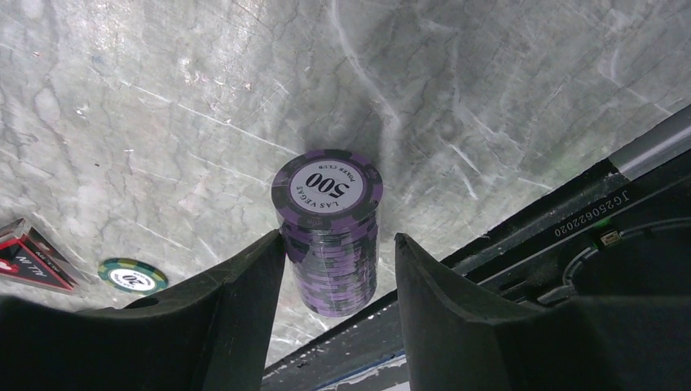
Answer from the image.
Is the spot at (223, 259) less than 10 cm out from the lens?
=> nope
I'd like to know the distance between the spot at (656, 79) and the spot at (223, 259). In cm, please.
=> Around 20.8 cm, point to point.
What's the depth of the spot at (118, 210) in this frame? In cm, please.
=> 17.3 cm or so.
